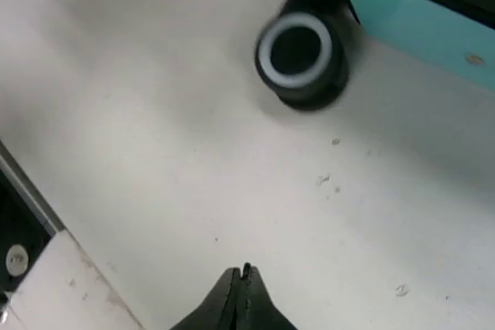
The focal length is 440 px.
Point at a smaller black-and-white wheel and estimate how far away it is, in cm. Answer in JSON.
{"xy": [299, 57], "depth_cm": 29.2}
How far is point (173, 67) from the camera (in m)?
0.37
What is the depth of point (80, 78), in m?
0.41
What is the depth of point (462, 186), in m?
0.27
